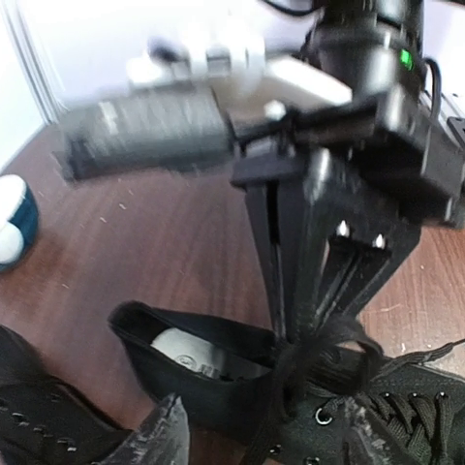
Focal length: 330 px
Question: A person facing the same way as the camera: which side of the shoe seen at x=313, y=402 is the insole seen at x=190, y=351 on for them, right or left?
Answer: left

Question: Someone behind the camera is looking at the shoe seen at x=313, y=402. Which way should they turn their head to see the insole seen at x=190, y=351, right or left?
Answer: left

